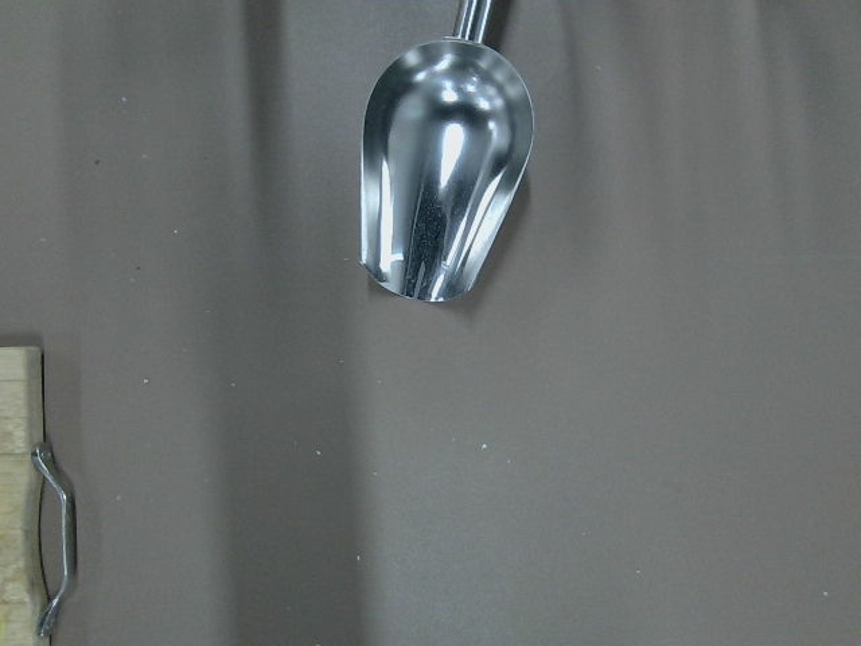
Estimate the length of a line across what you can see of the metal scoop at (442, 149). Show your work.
Real span ≈ 9.1 cm
Opposite edges: (364, 144), (528, 155)
Span in the image = √((528 − 364)² + (155 − 144)²) = 164 px
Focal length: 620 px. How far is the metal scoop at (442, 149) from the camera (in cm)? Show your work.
Distance = focal length × real span ÷ span in the image = 620 × 9.1 ÷ 164 = 34.4 cm
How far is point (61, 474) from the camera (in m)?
0.381
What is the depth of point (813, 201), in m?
0.374
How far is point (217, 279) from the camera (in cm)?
38.2
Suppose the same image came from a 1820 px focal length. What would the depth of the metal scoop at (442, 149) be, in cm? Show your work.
Distance = focal length × real span ÷ span in the image = 1820 × 9.1 ÷ 164 = 101.0 cm
